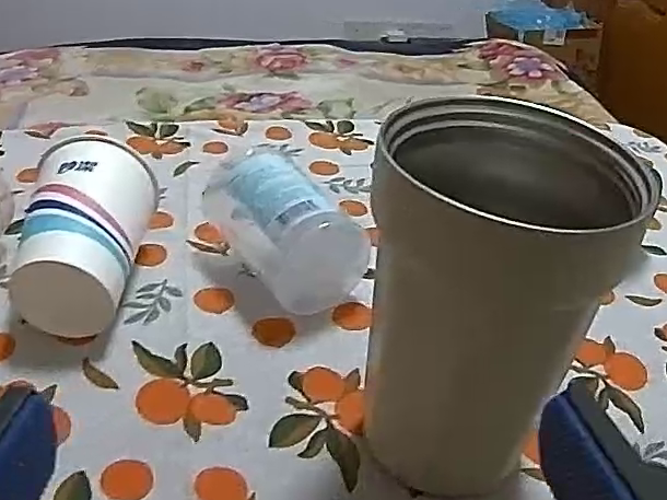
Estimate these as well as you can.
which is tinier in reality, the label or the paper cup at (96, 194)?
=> label
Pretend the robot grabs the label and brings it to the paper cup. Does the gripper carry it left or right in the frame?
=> left
